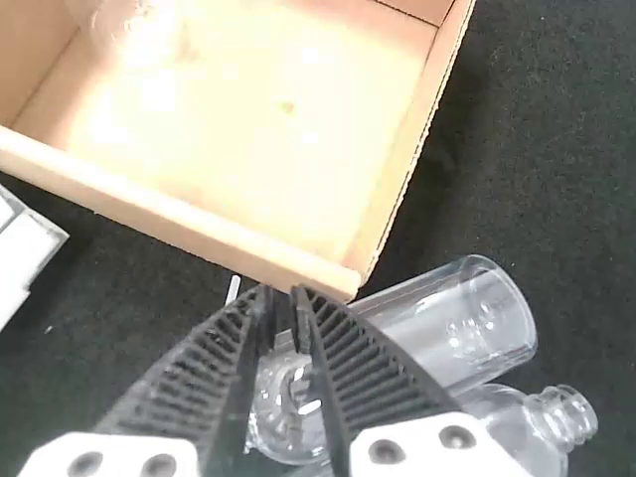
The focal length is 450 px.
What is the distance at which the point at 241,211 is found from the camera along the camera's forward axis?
0.601ft

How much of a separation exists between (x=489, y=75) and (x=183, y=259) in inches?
6.35

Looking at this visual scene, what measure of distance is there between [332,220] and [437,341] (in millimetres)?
62

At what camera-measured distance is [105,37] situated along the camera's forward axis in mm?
198

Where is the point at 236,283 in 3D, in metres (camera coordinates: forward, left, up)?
(0.176, 0.029, -0.019)

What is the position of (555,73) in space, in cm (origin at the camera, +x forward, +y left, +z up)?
(21.4, -11.5, 7.7)

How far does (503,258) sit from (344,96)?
97 mm

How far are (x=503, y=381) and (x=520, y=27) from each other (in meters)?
0.17

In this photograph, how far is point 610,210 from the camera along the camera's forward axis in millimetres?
199

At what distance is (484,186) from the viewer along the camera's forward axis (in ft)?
0.65

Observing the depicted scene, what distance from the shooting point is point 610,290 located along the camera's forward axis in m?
0.19

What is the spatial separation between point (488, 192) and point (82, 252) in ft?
0.55

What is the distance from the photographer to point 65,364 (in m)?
0.17

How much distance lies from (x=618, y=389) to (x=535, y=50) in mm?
155

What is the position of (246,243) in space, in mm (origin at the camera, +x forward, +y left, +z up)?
(130, 19, -3)

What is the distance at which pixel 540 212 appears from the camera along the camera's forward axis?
7.71 inches

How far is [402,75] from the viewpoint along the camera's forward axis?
0.671 feet

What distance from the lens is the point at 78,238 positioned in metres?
0.18
